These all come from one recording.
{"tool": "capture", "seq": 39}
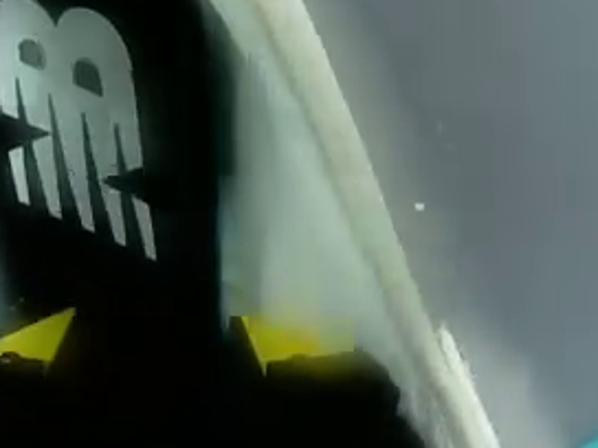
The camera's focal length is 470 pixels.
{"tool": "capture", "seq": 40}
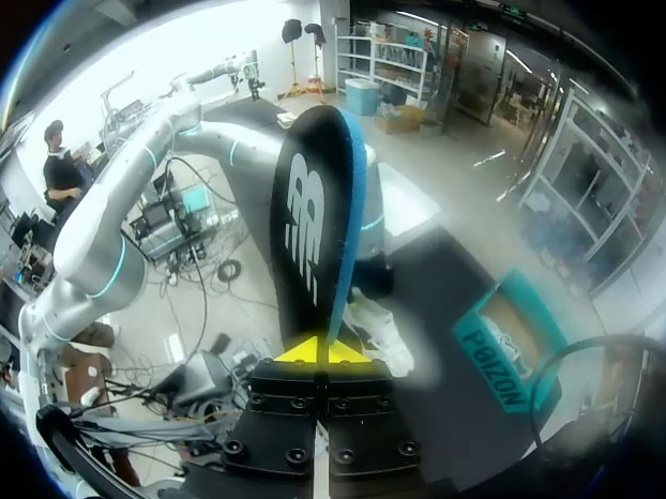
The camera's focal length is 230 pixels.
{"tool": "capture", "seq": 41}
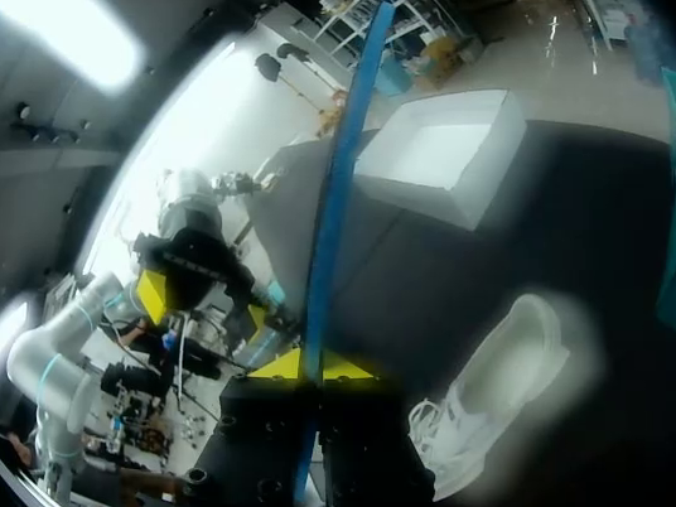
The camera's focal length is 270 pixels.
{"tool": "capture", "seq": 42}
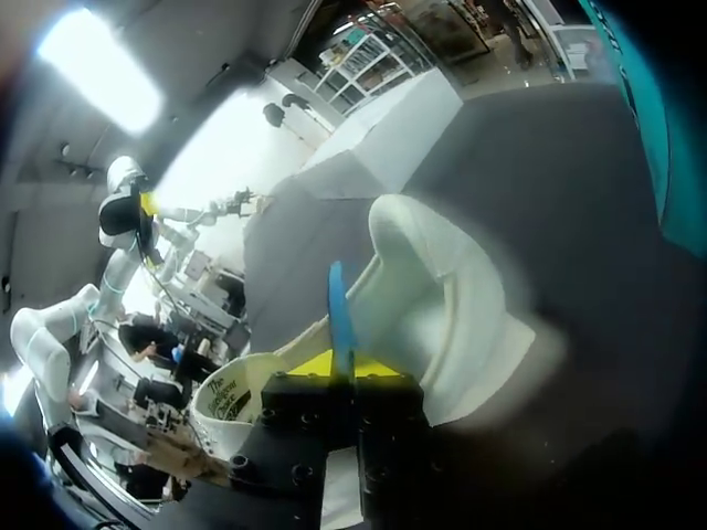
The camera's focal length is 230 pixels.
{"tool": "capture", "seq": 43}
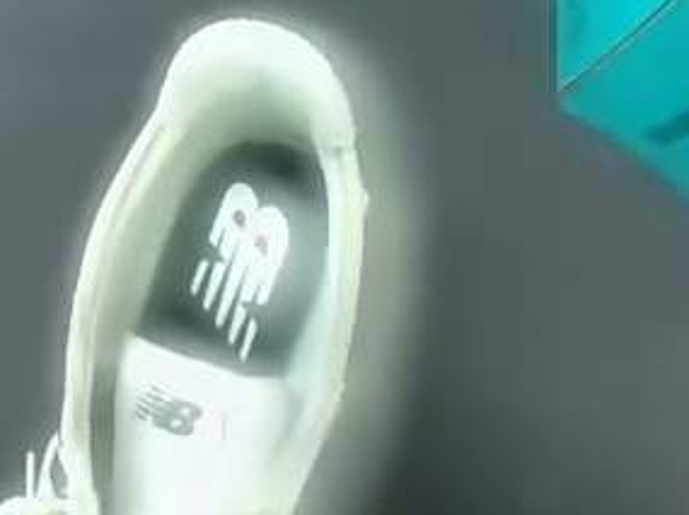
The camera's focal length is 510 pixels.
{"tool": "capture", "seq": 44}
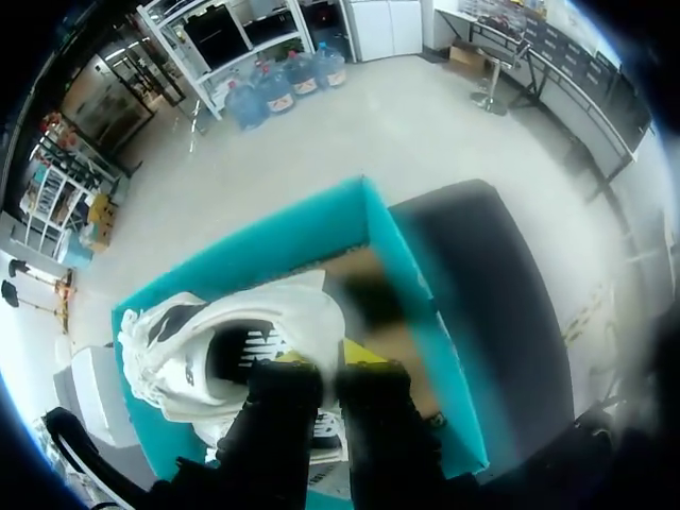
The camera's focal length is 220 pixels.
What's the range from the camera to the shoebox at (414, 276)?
16.4 cm
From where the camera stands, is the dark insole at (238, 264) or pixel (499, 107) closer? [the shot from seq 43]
the dark insole at (238, 264)
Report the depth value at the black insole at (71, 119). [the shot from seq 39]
8.0 cm
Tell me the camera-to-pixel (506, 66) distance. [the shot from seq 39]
13.9 cm
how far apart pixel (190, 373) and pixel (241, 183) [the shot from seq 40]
104.2 cm
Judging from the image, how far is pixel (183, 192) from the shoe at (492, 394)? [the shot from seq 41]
45.3 cm
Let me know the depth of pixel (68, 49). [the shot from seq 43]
22.1 cm
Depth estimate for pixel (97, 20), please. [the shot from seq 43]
22.6 cm
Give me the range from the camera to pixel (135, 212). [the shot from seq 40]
205.8 cm
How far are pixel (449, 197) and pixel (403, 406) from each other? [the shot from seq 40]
228.1 cm
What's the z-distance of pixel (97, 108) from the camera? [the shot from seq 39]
8.0 cm
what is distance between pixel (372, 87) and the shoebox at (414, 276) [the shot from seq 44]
213.0 cm
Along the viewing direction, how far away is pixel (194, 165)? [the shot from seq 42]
335.5 cm
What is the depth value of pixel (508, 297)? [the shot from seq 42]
13.8 cm
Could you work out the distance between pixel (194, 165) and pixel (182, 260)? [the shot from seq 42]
311.2 cm
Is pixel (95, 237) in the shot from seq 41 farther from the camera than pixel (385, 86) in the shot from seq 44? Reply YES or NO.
YES
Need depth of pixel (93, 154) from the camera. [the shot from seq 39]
8.3 cm
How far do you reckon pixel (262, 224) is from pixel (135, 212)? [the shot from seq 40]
256.2 cm
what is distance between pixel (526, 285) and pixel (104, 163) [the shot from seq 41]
485.2 cm
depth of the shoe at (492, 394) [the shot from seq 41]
21.2 cm
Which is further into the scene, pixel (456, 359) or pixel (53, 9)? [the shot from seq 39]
pixel (456, 359)
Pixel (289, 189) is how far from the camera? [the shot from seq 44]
139.2 cm
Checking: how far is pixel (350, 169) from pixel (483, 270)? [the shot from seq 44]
121.7 cm
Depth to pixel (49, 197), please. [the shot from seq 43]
21.1 cm
